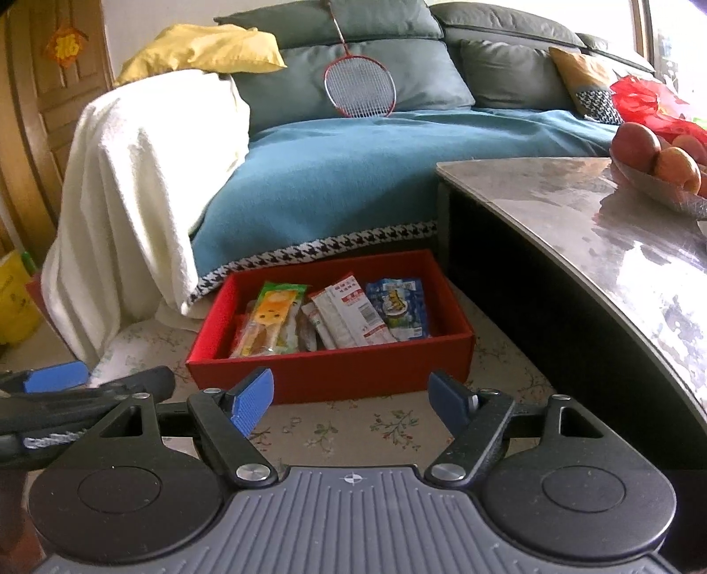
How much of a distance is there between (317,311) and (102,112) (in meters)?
0.445

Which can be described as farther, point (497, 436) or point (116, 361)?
point (116, 361)

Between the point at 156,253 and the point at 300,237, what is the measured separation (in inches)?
7.90

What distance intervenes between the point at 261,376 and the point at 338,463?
0.195m

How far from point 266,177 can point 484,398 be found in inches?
17.23

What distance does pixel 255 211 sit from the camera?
1.352 feet

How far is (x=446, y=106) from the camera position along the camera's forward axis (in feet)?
2.886

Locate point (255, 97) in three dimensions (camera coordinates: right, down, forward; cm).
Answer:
(-27.4, -55.3, 75.9)

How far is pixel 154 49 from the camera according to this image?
0.450 meters

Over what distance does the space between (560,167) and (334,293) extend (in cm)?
39.4

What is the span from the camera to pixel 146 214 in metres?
0.362

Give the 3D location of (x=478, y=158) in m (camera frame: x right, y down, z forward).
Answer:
(0.192, -0.216, 0.451)

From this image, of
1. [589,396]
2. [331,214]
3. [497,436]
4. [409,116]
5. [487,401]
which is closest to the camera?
[497,436]

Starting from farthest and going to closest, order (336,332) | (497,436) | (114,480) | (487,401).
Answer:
(336,332) > (487,401) > (497,436) > (114,480)

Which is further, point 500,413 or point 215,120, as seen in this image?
point 215,120

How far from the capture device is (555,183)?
1.152 ft

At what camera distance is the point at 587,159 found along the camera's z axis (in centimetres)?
44.7

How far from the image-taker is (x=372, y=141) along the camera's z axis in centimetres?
53.3

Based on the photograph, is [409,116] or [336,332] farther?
[409,116]

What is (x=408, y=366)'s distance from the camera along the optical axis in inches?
11.86

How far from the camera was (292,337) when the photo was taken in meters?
0.363

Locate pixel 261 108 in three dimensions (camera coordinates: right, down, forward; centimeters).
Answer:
(-25.5, -51.9, 77.2)

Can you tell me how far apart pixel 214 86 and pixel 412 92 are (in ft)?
1.892
